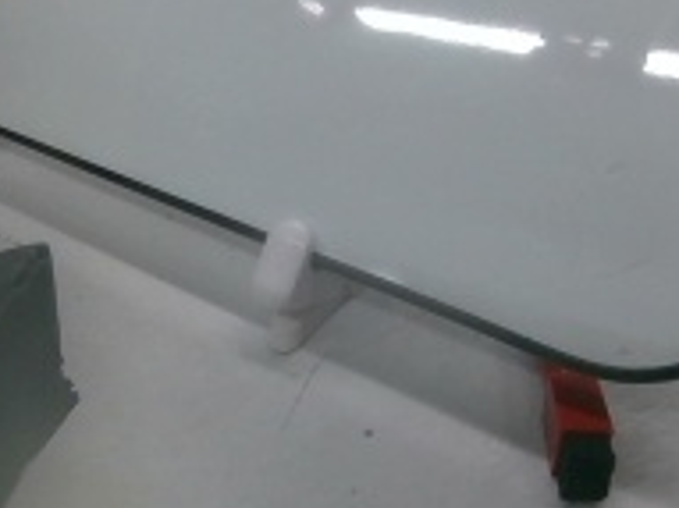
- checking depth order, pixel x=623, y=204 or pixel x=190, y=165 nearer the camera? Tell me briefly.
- Pixel x=623, y=204 is closer.
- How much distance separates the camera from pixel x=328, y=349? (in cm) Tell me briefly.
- I'd say 20.6 centimetres.
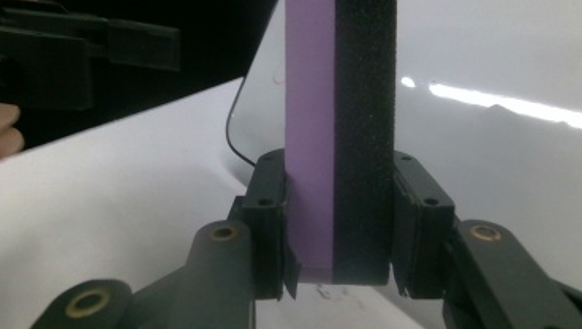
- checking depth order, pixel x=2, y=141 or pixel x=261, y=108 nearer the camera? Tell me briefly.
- Pixel x=2, y=141 is closer.
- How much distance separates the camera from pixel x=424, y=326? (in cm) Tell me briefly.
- I'd say 18.1 centimetres.
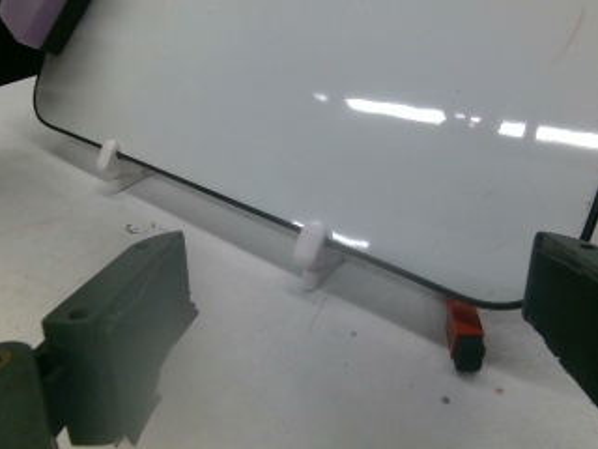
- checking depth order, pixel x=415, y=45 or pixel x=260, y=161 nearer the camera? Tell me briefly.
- Pixel x=415, y=45 is closer.
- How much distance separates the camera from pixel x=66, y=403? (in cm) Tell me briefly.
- I'd say 6.5 centimetres.
